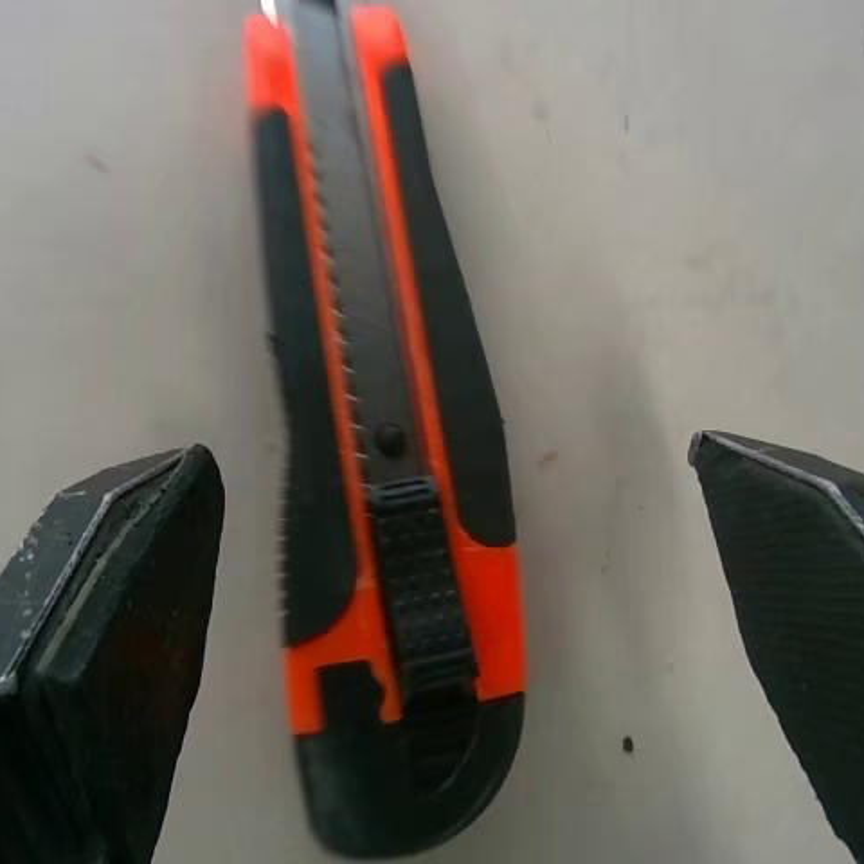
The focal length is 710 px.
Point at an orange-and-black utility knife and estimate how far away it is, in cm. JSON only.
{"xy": [404, 593], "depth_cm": 10.3}
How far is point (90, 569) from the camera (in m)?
0.064
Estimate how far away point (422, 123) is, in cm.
12.3
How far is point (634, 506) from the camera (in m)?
0.123
